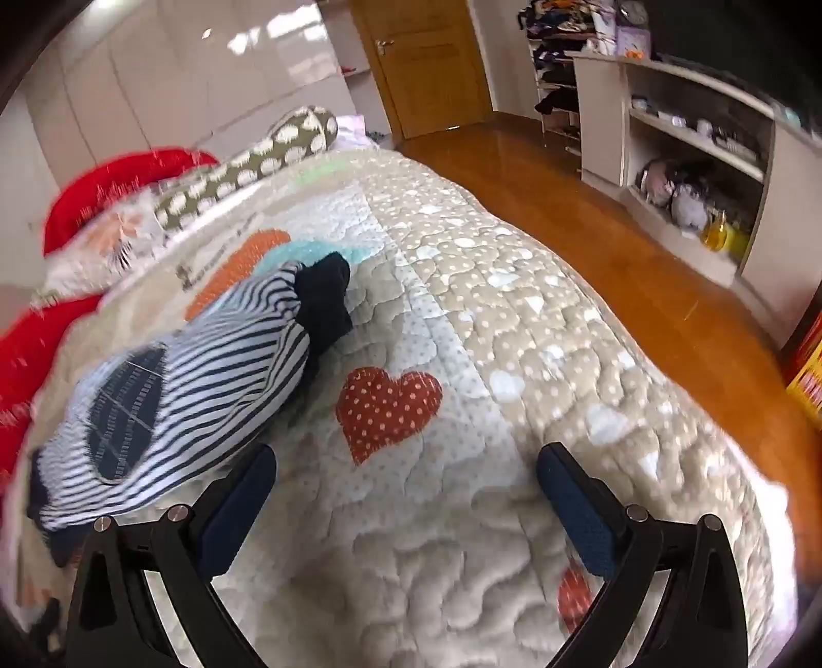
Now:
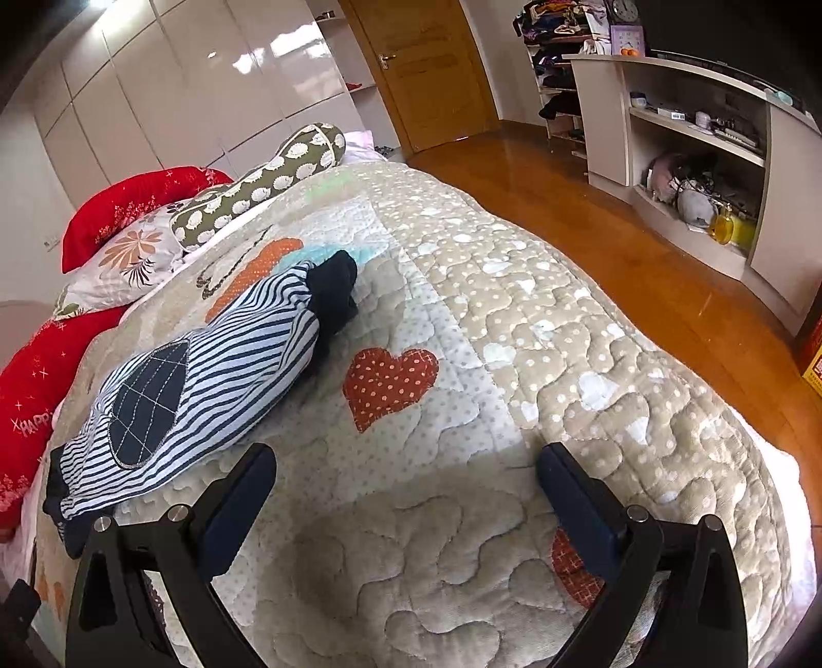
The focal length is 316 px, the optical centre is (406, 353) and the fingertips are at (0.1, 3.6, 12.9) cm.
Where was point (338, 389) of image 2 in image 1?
[330, 412]
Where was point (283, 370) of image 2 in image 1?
[271, 392]
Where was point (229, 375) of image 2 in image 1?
[211, 392]
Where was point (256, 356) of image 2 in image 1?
[240, 371]
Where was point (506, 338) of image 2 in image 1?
[514, 366]
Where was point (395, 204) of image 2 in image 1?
[391, 198]
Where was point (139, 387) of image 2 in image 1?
[116, 396]
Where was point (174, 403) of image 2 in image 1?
[152, 420]
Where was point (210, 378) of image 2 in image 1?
[190, 395]
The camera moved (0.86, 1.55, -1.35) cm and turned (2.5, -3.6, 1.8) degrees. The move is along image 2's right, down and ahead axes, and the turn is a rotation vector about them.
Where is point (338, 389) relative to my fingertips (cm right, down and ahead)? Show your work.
Match in image 1: (330, 412)
Lens distortion: small
Corrected for the turn = (330, 412) rotated by (-2.5, 3.6, -1.8) degrees = (352, 428)
Shift in y = 428 − 389 = 39 px
Pixels from centre = 428 − 353 = 75 px
Depth = (focal length × move down − pixels from centre × move ahead) ÷ shift = (316 × 1.55 − 75 × (-1.35)) ÷ 39 = (489.8 − (-101.25)) ÷ 39 = 591.05 ÷ 39 = 15.2 cm
Right of the camera = (x − centre x) × depth ÷ focal length = (338 − 406) × 15.2 ÷ 316 = -3.3 cm
Down from the camera = (y − centre y) × depth ÷ focal length = (389 − 353) × 15.2 ÷ 316 = 1.7 cm
Offset = (right, down, depth) − fingertips = (-3.3, 1.7, 15.2) − (0.1, 3.6, 12.9) = (-3.4, -1.9, 2.3) cm
Between the fingers? no
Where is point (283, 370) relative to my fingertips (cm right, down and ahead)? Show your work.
Match in image 1: (271, 392)
Lens distortion: small
Corrected for the turn = (271, 392) rotated by (-2.5, 3.6, -1.8) degrees = (295, 409)
Shift in y = 409 − 370 = 39 px
Pixels from centre = 409 − 353 = 56 px
Depth = (focal length × move down − pixels from centre × move ahead) ÷ shift = (316 × 1.55 − 56 × (-1.35)) ÷ 39 = (489.8 − (-75.6)) ÷ 39 = 565.4 ÷ 39 = 14.5 cm
Right of the camera ≈ -5.9 cm
Down from the camera ≈ 0.8 cm
Offset = (right, down, depth) − fingertips = (-5.9, 0.8, 14.5) − (0.1, 3.6, 12.9) = (-6.0, -2.8, 1.6) cm
Between the fingers? no
